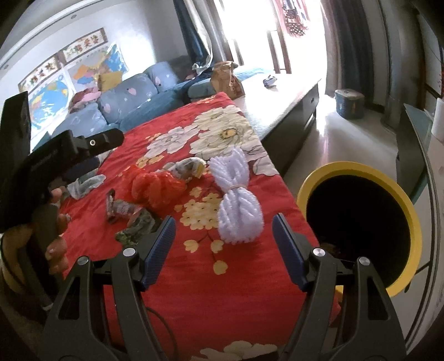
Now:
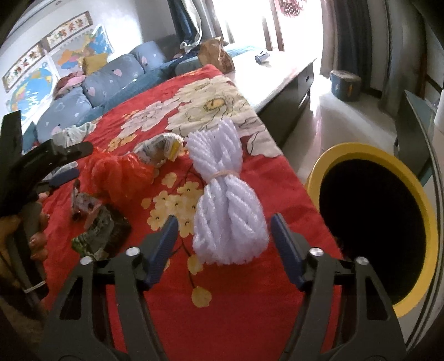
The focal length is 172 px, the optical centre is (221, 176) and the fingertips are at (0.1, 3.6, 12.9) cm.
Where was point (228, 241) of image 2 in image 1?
[240, 225]
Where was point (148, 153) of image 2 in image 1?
[180, 172]
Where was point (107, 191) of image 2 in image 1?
[147, 198]
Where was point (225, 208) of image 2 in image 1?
[238, 207]
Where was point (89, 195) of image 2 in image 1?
[127, 201]
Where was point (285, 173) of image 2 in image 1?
[278, 187]
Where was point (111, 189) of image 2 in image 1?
[151, 196]
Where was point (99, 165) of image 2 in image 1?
[140, 178]
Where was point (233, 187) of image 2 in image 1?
[243, 194]
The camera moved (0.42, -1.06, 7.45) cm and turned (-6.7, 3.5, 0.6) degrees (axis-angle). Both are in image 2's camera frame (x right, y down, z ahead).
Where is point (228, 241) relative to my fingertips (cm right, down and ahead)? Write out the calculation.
Same point in image 1: (240, 225)
Lens distortion: small
Corrected for the turn = (240, 225) rotated by (6.7, -3.5, -0.6) degrees = (229, 204)
Disparity in y = 204 - 241 = -37 px
Pixels from centre = 204 - 176 = 28 px
Depth = (focal length · move down - pixels from centre · move ahead) / disparity = (172 · (-1.06) - 28 · 7.45) / (-37) = (-182.32 - 208.6) / (-37) = -390.92 / (-37) = 10.6 cm
Right of the camera ≈ 0.5 cm
Down from the camera ≈ 4.2 cm
Offset = (right, down, depth) - fingertips = (0.5, 4.2, 10.6) - (0.1, 3.6, 12.9) = (0.4, 0.6, -2.3) cm
Between the fingers? yes
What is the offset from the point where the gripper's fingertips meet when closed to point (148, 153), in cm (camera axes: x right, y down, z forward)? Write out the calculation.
Same point in image 1: (180, 172)
Lens distortion: too large to triangulate
Estimated depth ≈ 19.4 cm
Right of the camera ≈ -8.8 cm
Down from the camera ≈ -2.8 cm
Offset = (right, down, depth) - fingertips = (-8.8, -2.8, 19.4) - (0.1, 3.6, 12.9) = (-8.9, -6.4, 6.5) cm
Between the fingers? no
